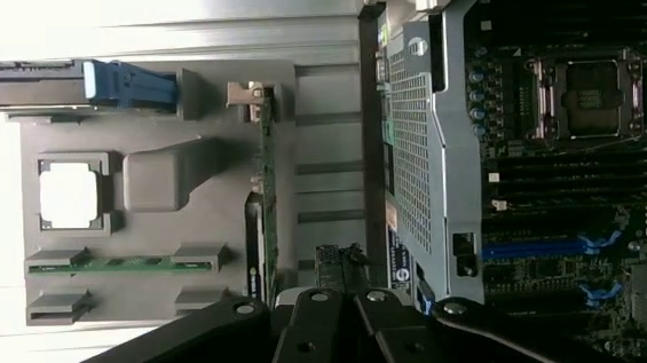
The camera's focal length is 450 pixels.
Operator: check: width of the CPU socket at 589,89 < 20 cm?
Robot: yes
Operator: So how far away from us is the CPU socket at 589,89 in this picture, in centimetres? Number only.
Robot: 35.1
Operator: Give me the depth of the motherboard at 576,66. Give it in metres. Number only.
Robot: 0.351
